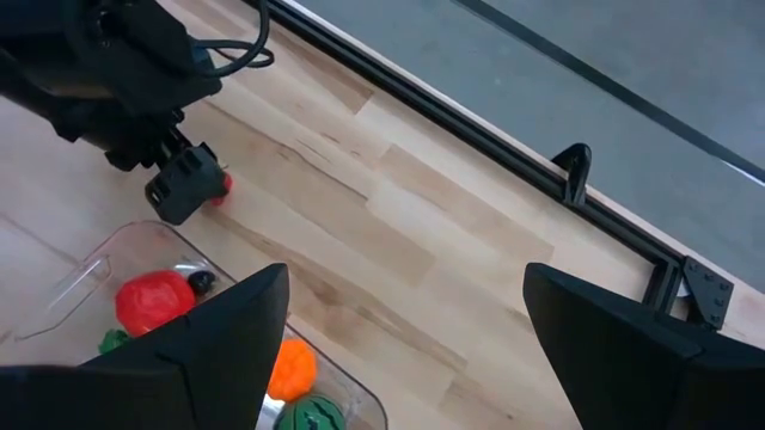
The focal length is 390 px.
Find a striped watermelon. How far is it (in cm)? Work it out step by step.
Location: (312, 413)
Edges: (282, 412), (341, 412)
Apparent size = 341 - 282 = 59 px
Real size ≈ 4.9 cm
Distance from the camera = focal length * real size / apparent size = 390 * 4.9 / 59 = 32.4 cm
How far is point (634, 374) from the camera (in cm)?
6.9
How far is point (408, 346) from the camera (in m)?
0.395
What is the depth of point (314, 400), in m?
0.331
